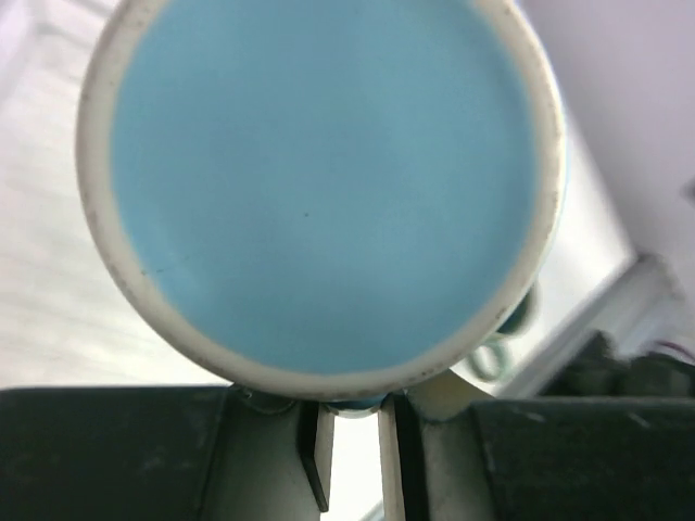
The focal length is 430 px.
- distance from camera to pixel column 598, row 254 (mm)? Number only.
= 617
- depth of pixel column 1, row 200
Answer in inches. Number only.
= 12
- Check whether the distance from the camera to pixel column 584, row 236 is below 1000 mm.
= Yep
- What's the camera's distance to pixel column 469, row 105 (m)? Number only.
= 0.07
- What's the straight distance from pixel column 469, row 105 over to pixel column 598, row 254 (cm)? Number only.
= 65
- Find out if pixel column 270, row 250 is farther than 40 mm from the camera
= Yep
